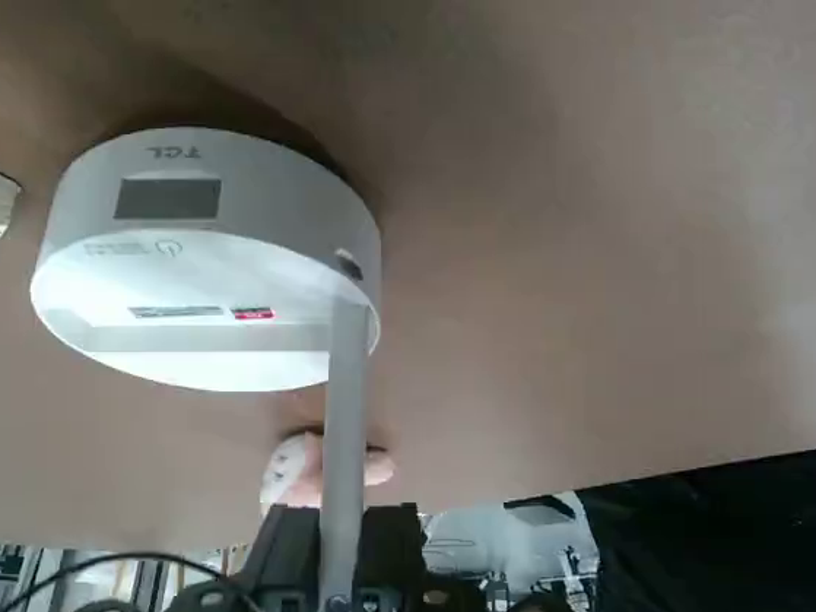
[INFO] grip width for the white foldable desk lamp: 105mm.
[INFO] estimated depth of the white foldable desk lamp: 168mm.
